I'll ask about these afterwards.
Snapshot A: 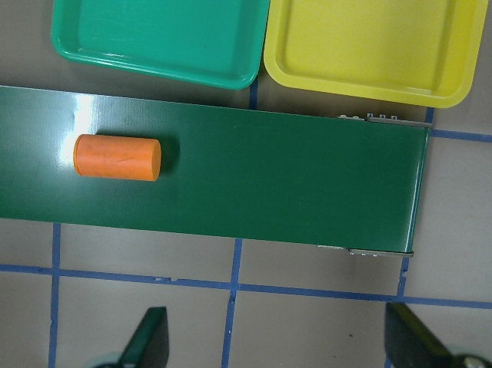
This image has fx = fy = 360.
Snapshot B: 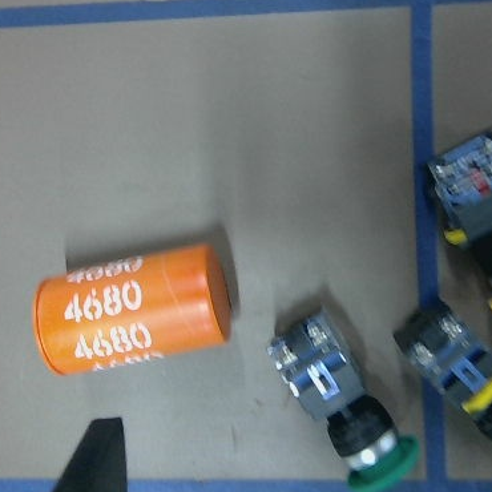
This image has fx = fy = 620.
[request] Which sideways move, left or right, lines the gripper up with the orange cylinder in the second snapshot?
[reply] left
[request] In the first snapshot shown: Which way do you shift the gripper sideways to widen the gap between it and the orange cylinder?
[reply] right
